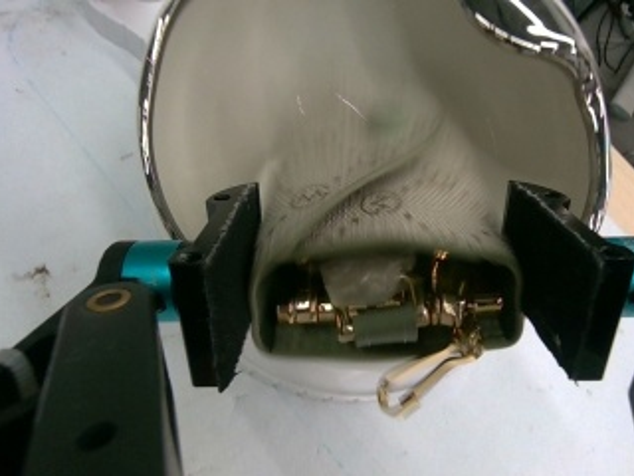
is the camera less than 8 cm away from the spot at pixel (135,183)
Answer yes or no.
no
is the camera less than 9 cm away from the white bowl located at (226,90)
Answer yes or no.
no
is the camera less than 20 cm away from the small fabric pouch located at (375,238)
Answer yes or no.
yes
